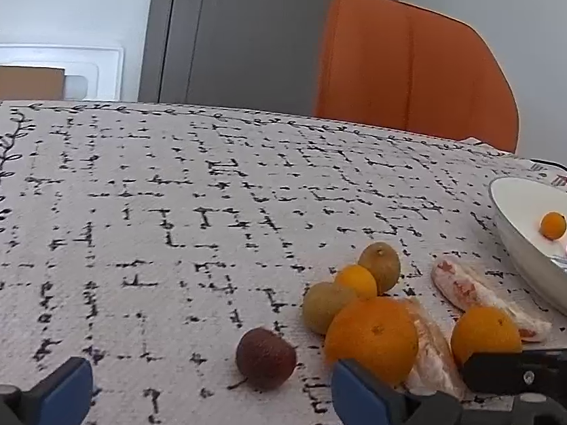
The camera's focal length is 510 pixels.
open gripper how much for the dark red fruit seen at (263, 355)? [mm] 25 millimeters.
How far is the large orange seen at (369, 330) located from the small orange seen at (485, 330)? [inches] 2.5 inches.
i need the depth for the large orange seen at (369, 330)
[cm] 19.7 centimeters.
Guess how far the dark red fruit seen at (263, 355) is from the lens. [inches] 7.8 inches.
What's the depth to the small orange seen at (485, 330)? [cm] 20.9 centimeters.
